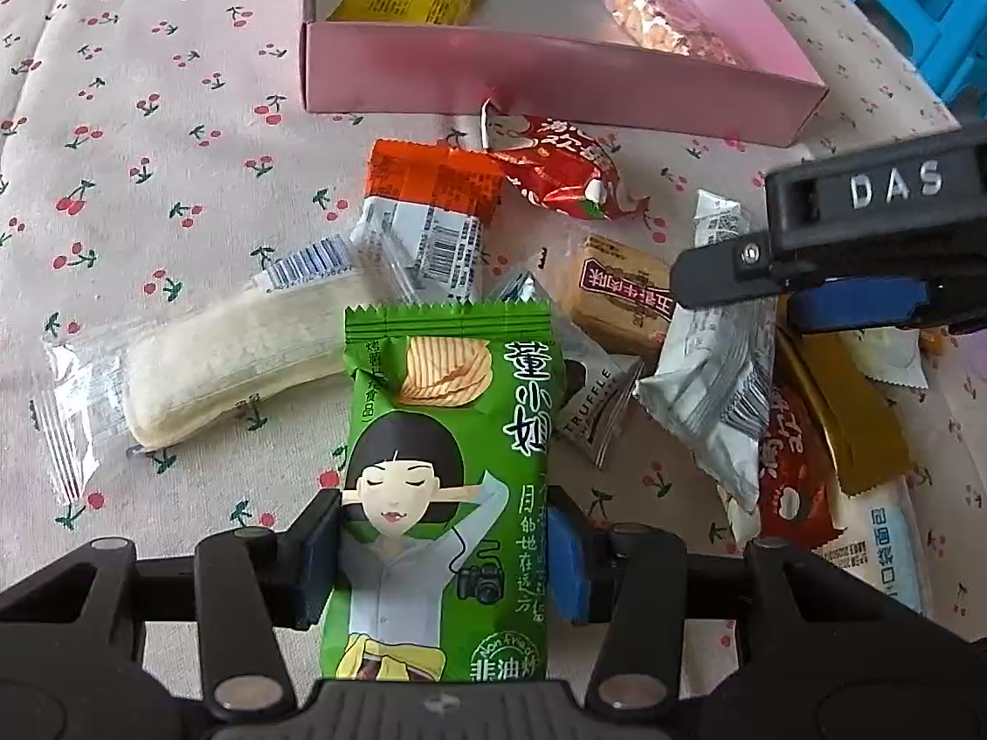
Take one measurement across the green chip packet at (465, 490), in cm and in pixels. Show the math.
Real size ≈ 4.4 cm
Edge pixels: (342, 483), (546, 496)
Size in pixels = √((546 - 342)² + (496 - 483)²) = 204 px
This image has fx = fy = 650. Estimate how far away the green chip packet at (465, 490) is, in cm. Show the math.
Distance = focal length × real size / size in pixels = 650 × 4.4 / 204 = 14.0 cm
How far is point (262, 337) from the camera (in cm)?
17.6
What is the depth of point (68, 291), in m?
0.197
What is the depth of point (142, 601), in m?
0.085
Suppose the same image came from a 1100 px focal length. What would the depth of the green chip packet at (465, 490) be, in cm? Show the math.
Distance = focal length × real size / size in pixels = 1100 × 4.4 / 204 = 23.7 cm
